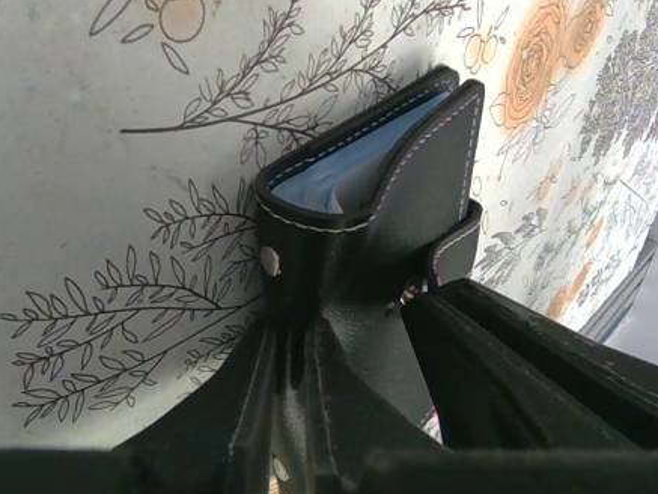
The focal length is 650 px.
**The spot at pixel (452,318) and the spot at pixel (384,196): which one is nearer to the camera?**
The spot at pixel (384,196).

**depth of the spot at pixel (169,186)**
0.109 metres.

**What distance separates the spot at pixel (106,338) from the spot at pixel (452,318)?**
0.078 metres.

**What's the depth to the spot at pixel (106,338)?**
0.112 metres.

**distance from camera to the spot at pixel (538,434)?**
0.126 metres.

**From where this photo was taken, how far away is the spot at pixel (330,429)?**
0.081 metres.

